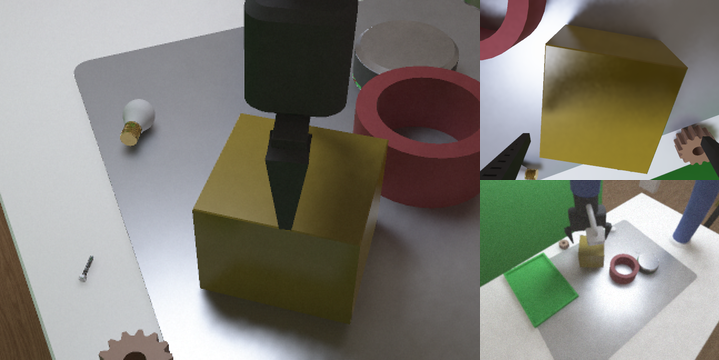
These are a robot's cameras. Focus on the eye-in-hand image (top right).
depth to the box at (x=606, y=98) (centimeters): 14
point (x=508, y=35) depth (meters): 0.15
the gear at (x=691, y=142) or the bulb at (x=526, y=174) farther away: bulb
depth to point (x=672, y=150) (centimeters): 27
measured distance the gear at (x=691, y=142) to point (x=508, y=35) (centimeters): 21
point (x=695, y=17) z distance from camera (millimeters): 188
